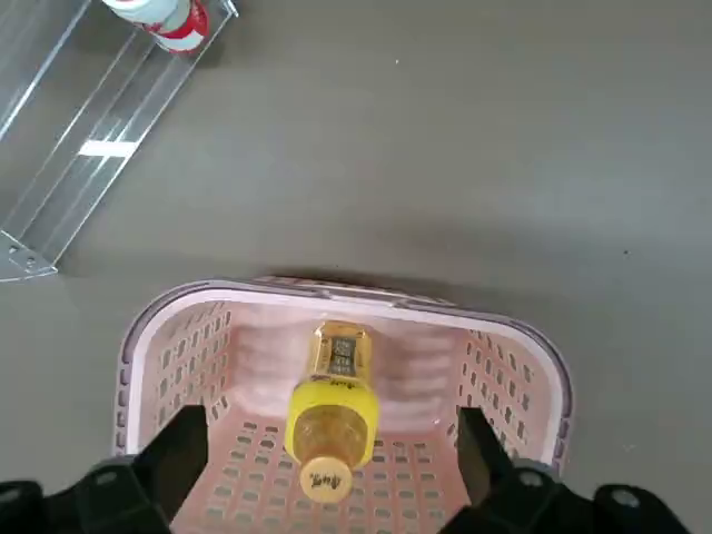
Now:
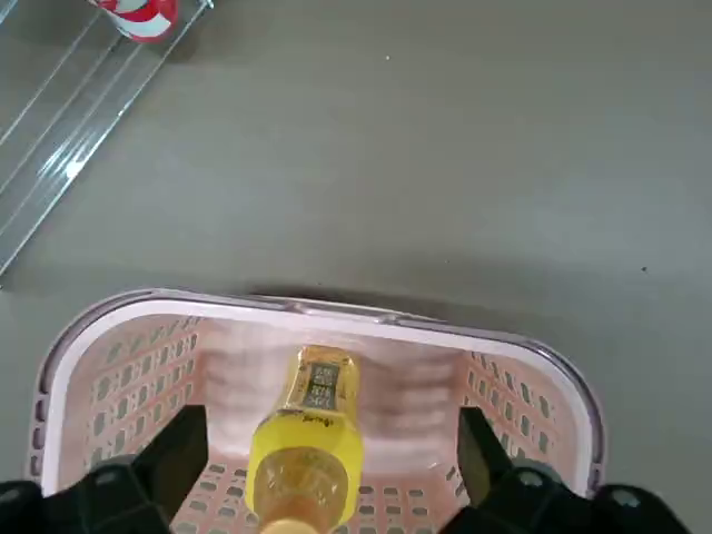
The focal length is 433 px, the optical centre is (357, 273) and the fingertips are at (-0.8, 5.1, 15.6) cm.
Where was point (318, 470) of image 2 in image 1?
[344, 422]
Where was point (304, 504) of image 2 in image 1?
[334, 447]
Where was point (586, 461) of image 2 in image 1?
[558, 418]
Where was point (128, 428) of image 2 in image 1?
[182, 392]
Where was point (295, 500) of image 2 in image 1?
[327, 444]
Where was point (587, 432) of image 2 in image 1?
[559, 394]
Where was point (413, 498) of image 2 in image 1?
[417, 450]
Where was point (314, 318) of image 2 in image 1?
[336, 302]
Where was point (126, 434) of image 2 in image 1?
[180, 396]
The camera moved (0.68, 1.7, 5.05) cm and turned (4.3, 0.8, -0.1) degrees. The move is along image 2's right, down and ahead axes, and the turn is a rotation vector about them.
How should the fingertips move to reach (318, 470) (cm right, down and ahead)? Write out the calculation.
Same point in image 1: (344, 422)
Lens distortion: small
With the camera's turn undone = (344, 422) rotated by (-4.3, -0.8, 0.1) degrees = (337, 459)
Disparity in x = 337 - 318 = 19 px
Pixels from centre = 337 - 357 = -20 px
Depth = (focal length * move right - pixels from centre * move ahead) / disparity = (433 * 0.68 - (-20) * 5.05) / 19 = (294.44 - (-101)) / 19 = 395.44 / 19 = 20.8 cm
Right of the camera = (x - centre x) * depth / focal length = (318 - 357) * 20.8 / 433 = -1.9 cm
Down from the camera = (y - centre y) * depth / focal length = (470 - 273) * 20.8 / 433 = 9.5 cm
From the fingertips = (right, down, depth) - fingertips = (-1.9, 9.5, 20.8) - (-0.8, 5.1, 15.6) = (-1.1, 4.4, 5.2) cm
Would closing now pinch that exact spot? no
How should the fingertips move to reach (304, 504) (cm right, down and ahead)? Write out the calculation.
Same point in image 1: (334, 447)
Lens distortion: small
With the camera's turn undone = (334, 447) rotated by (-4.3, -0.8, 0.1) degrees = (327, 486)
Disparity in x = 327 - 304 = 23 px
Pixels from centre = 327 - 357 = -30 px
Depth = (focal length * move right - pixels from centre * move ahead) / disparity = (433 * 0.68 - (-30) * 5.05) / 23 = (294.44 - (-151.5)) / 23 = 445.94 / 23 = 19.4 cm
Right of the camera: about -2.4 cm
Down from the camera: about 10.5 cm
From the fingertips = (right, down, depth) - fingertips = (-2.4, 10.5, 19.4) - (-0.8, 5.1, 15.6) = (-1.6, 5.4, 3.8) cm
Would closing now pinch that exact spot? no
